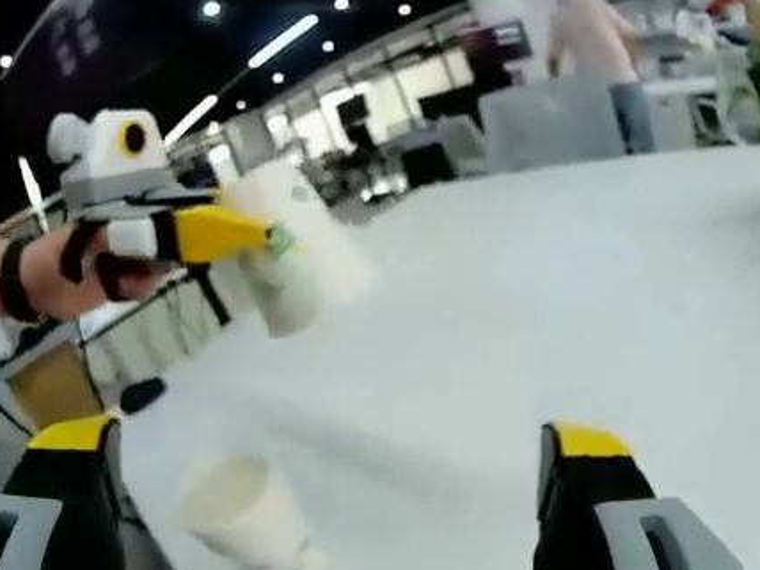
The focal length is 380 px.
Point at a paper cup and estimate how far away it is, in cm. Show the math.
Location: (313, 270)
Endpoints: (251, 173), (326, 306)
Size in the image = √((326 − 251)² + (306 − 173)²) = 153 px
Real size ≈ 7.8 cm
Depth = focal length × real size ÷ size in the image = 380 × 7.8 ÷ 153 = 19.4 cm
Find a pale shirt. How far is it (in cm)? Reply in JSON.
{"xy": [588, 31], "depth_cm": 149.0}
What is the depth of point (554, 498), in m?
0.063
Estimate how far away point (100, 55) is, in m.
0.575
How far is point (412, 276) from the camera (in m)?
0.656
